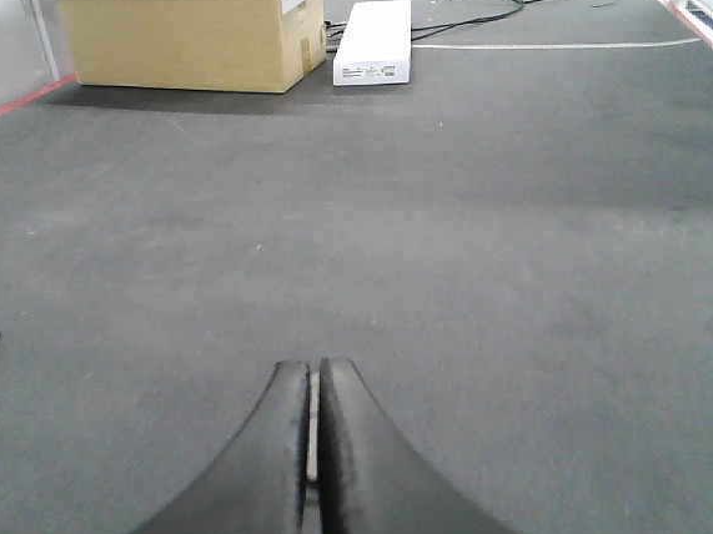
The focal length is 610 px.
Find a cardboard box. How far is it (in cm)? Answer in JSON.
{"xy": [182, 28], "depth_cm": 113.3}
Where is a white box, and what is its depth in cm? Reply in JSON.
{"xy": [375, 44], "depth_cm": 121.2}
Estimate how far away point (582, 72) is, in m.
1.111
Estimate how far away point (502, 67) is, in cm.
117.5
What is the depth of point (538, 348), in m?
0.490
